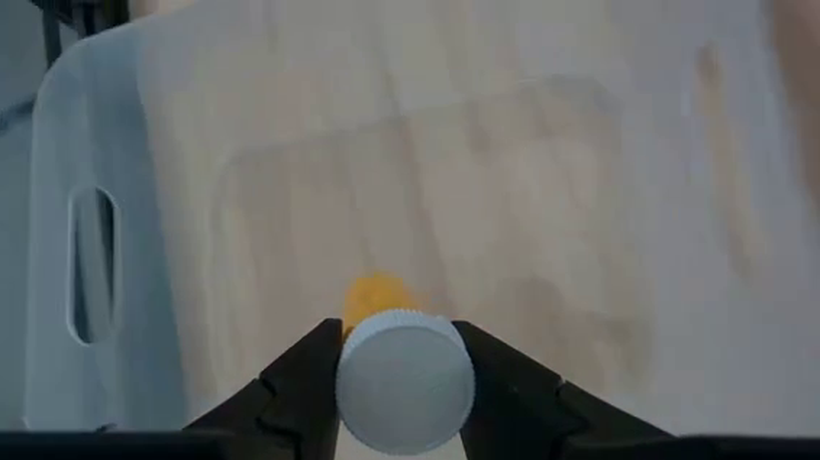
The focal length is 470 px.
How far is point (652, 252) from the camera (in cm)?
16.1
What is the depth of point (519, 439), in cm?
6.9
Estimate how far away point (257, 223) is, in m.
0.218
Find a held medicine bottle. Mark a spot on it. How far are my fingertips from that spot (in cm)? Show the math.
Where the fingertips would meet: at (403, 347), depth ≈ 11.0 cm
Held medicine bottle: at (403, 379), depth ≈ 8.4 cm
Forward = object depth − fingertip depth = 8.4 − 11.0 = -2.6 cm
Right of the fingertips ≈ -0.2 cm
Down from the fingertips ≈ 0.1 cm
Distance = √(forward² + right² + down²) = √((-2.6)² + (-0.2)² + 0.1²) = 2.6 cm
